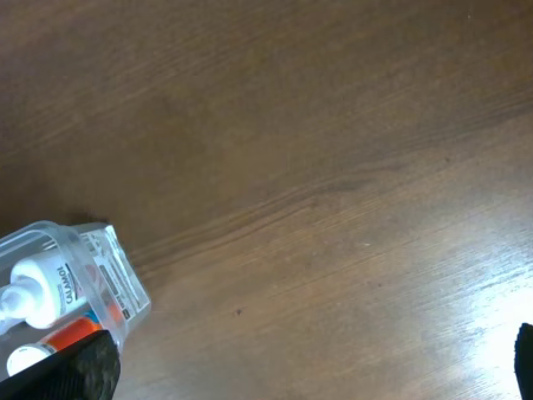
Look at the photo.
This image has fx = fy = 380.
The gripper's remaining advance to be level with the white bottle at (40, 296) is 7.1 inches.
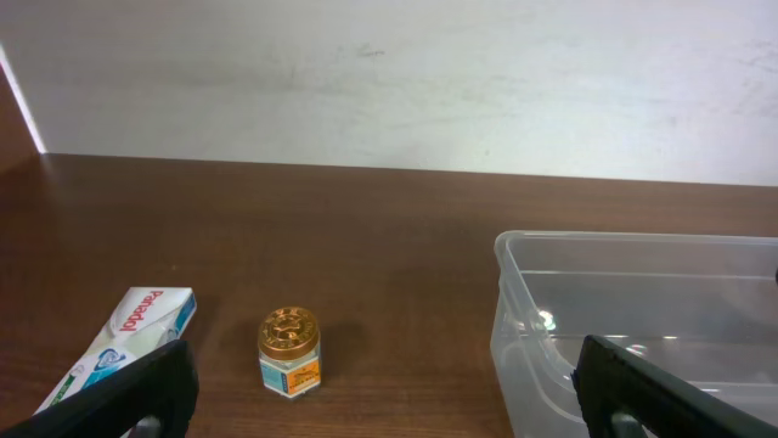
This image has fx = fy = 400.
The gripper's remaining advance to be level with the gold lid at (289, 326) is 5.3 inches.
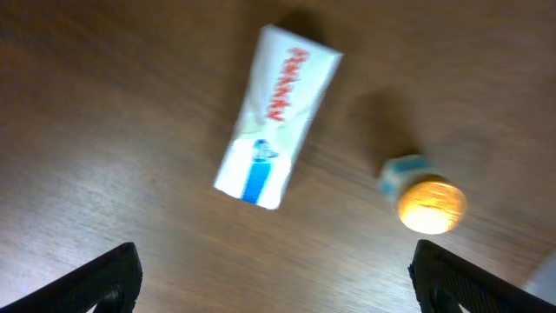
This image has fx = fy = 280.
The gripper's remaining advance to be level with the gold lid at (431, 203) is 3.2 inches.
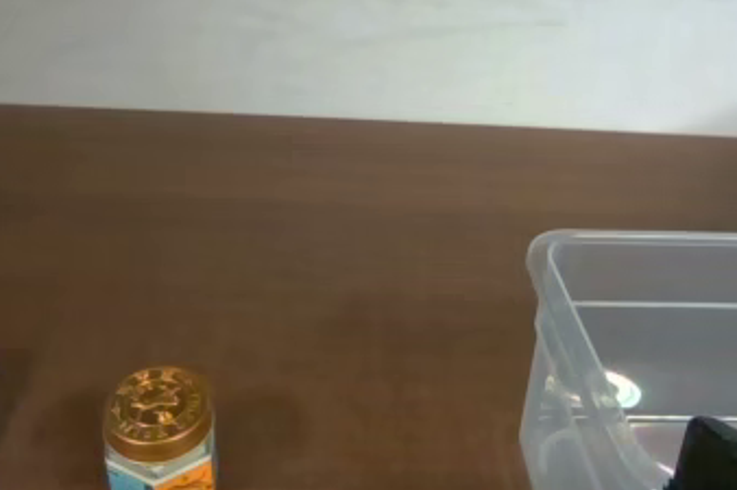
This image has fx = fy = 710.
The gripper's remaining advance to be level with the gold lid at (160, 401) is 5.3 inches.
